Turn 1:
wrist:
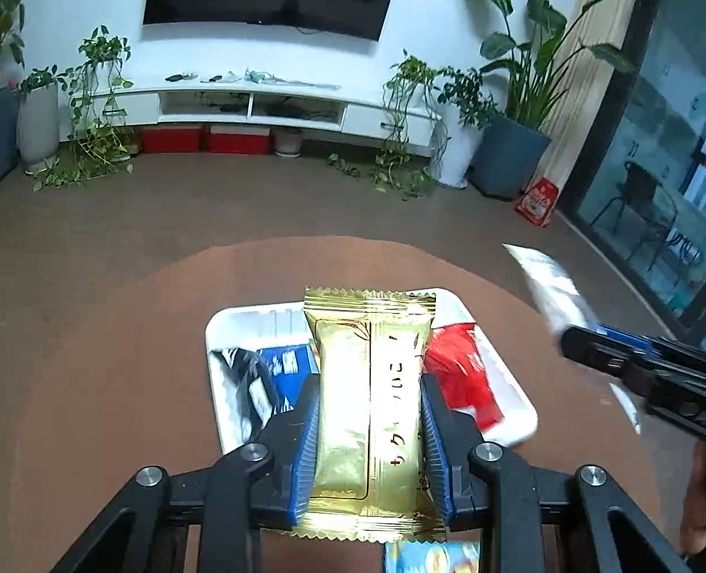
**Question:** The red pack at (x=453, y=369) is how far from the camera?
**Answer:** 321 mm or so.

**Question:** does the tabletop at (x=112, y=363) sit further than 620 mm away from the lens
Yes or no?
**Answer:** no

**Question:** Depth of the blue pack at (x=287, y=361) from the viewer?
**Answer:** It's about 336 mm away.

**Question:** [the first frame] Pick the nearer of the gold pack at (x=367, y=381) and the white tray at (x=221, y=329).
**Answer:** It looks like the gold pack is nearer.

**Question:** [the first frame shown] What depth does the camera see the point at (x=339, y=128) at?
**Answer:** Approximately 1793 mm.

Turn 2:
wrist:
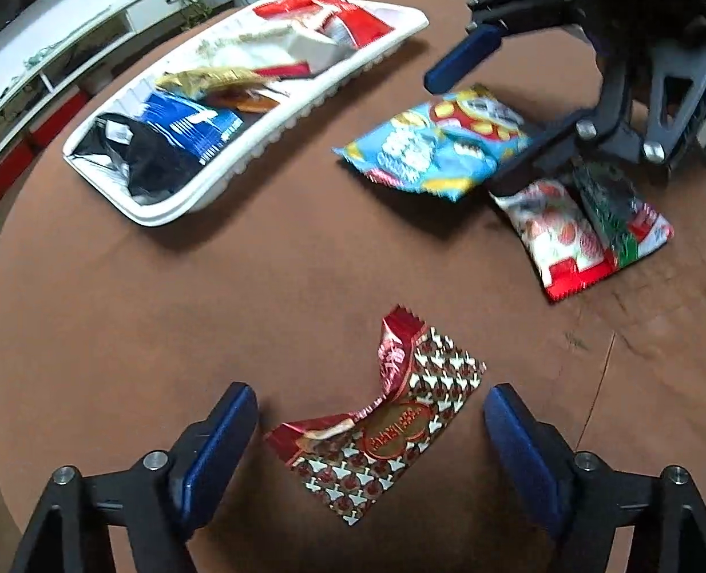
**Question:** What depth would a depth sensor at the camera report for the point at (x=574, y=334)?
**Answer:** Depth: 149 mm.

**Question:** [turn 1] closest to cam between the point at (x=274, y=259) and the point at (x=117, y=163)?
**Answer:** That's the point at (x=274, y=259).

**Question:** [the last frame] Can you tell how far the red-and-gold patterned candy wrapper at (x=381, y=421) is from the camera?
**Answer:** That's 129 mm.

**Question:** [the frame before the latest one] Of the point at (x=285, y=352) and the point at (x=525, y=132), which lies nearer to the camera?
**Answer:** The point at (x=285, y=352).

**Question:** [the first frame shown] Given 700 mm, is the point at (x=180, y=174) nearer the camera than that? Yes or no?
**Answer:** no

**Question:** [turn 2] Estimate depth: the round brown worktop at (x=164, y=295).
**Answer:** Depth: 180 mm.

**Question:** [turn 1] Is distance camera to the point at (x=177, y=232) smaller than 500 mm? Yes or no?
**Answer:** no

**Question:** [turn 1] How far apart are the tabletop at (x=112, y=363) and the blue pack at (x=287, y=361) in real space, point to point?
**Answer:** Somewhere around 183 mm.

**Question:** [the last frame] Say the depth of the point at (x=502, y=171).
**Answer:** That's 157 mm.

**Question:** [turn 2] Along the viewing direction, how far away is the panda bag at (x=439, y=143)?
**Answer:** About 178 mm from the camera.

